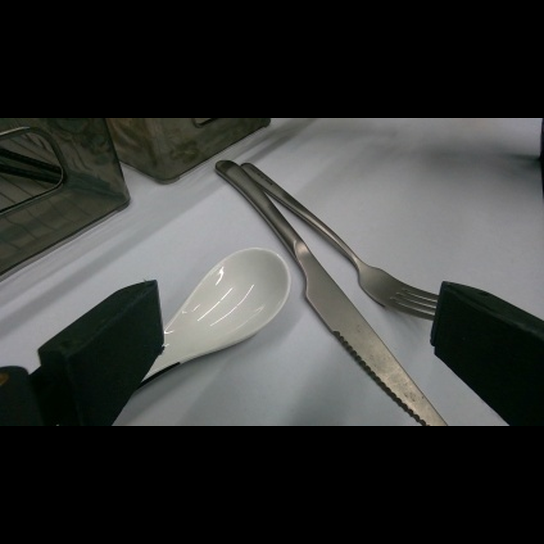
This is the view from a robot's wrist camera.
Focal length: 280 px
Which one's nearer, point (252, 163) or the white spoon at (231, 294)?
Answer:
white spoon at (231, 294)
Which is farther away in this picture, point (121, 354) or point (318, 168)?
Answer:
point (318, 168)
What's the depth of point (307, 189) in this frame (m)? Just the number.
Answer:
0.222
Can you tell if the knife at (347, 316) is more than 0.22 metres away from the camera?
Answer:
no
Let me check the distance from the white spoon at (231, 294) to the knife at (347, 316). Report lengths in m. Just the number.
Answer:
0.062
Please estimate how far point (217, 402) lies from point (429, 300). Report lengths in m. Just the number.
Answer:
0.125
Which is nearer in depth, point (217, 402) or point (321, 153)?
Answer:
point (217, 402)
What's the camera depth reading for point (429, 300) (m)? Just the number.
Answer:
0.157
